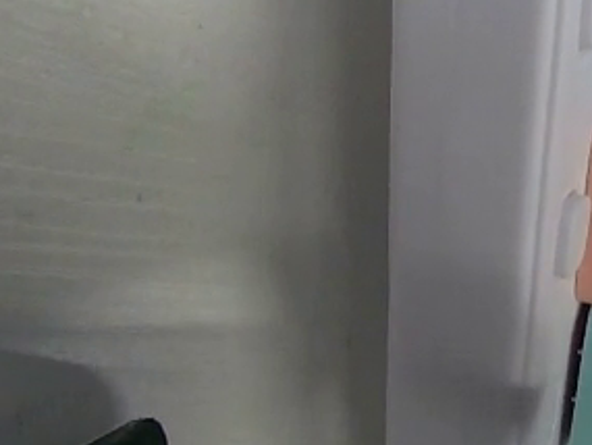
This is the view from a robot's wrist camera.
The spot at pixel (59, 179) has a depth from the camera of 14.2 centimetres.
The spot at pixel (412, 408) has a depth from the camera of 15.5 centimetres.
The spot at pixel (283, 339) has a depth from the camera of 17.9 centimetres.
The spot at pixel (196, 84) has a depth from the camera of 15.2 centimetres.
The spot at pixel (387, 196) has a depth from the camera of 18.5 centimetres.
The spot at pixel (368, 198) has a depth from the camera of 18.2 centimetres.
